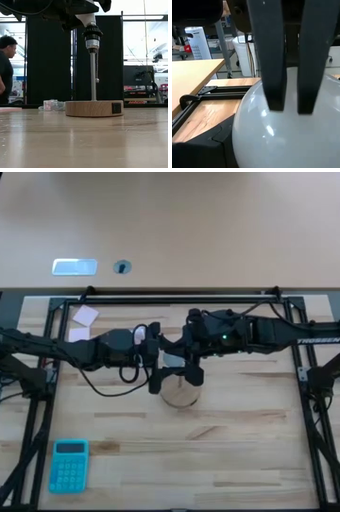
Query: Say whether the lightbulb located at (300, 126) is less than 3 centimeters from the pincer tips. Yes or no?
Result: no
